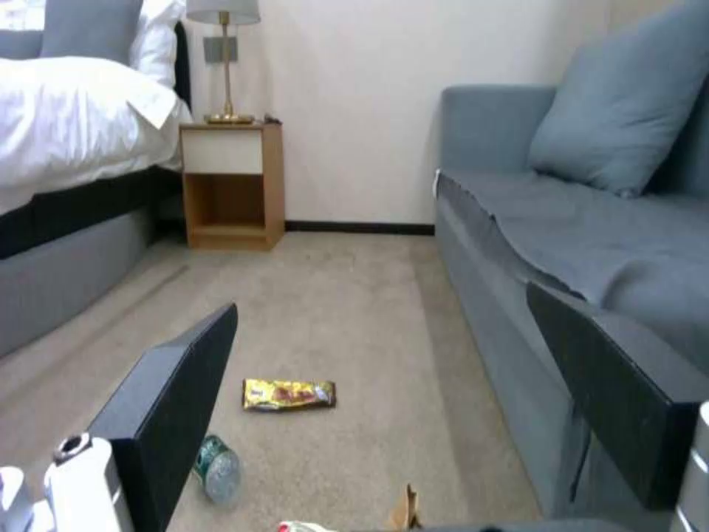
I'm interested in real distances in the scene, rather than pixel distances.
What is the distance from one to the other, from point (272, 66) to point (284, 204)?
522 mm

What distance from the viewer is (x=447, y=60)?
177.1 centimetres

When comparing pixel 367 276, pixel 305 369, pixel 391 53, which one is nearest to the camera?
pixel 305 369

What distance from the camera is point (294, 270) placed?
1498mm

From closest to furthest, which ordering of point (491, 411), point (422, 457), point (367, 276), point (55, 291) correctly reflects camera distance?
point (422, 457) → point (491, 411) → point (55, 291) → point (367, 276)

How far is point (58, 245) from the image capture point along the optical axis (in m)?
1.062

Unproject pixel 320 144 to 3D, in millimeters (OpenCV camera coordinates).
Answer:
(-177, -457, 1888)

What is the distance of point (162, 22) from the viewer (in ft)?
5.517

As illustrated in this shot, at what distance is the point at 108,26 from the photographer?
1.504 m

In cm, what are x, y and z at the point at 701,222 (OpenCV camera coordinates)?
(72.3, -6.2, 75.1)

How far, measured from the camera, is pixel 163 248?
5.563 feet

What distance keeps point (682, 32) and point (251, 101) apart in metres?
1.681

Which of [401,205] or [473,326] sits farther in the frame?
[401,205]

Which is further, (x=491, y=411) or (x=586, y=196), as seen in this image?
(x=586, y=196)

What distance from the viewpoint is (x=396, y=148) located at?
6.134ft

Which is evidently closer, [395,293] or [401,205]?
[395,293]

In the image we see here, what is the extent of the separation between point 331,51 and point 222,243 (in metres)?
0.881

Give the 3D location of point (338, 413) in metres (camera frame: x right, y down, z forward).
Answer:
(-0.033, 0.240, 0.768)

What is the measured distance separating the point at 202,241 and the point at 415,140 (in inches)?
43.54

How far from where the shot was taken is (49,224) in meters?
1.038

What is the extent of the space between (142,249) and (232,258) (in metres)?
0.381

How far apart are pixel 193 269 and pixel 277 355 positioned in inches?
28.00

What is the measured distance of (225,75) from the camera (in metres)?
1.664
